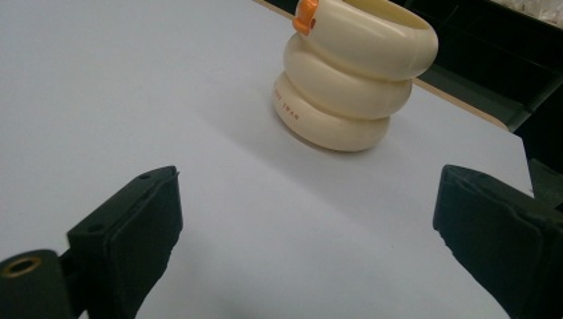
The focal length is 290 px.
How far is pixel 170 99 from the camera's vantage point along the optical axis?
225 millimetres

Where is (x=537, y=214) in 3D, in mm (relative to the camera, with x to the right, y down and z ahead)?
(55, 12, 62)

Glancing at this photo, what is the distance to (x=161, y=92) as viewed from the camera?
0.228m

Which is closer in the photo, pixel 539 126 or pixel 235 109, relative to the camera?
pixel 235 109

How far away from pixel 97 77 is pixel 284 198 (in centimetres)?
17.0

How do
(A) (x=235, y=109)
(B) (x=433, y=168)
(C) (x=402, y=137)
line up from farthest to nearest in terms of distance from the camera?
(C) (x=402, y=137)
(B) (x=433, y=168)
(A) (x=235, y=109)

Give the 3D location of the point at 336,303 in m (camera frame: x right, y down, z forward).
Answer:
(0.028, 0.073, 0.145)

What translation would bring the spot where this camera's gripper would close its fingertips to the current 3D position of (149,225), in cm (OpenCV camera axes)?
(-4.2, 1.0, -4.0)

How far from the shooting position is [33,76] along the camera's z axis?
0.199 meters

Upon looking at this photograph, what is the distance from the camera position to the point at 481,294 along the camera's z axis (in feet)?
0.578

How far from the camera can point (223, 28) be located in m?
0.353

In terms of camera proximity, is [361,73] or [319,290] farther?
[361,73]

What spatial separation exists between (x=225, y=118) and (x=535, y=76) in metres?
1.756

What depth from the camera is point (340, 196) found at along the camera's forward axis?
202 millimetres

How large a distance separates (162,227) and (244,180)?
0.108 m

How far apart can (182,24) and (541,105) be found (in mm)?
1687

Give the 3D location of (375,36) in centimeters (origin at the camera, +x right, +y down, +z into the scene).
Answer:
(5.7, -7.4, 17.3)

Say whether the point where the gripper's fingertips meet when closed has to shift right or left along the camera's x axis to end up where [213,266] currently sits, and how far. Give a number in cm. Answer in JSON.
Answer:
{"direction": "left", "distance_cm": 4.2}

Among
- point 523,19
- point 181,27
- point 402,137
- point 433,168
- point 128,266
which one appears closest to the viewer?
point 128,266

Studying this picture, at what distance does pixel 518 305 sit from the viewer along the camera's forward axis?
2.52 inches

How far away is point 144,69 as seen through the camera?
24.2 cm

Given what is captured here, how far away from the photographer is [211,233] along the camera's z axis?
0.503ft

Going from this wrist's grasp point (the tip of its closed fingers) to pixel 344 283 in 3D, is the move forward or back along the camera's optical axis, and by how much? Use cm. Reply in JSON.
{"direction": "forward", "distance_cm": 4.2}

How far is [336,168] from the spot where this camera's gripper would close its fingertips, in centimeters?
11.5

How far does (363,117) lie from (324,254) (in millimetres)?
101

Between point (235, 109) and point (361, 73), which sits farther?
point (235, 109)

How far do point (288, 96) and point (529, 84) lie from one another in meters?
1.734
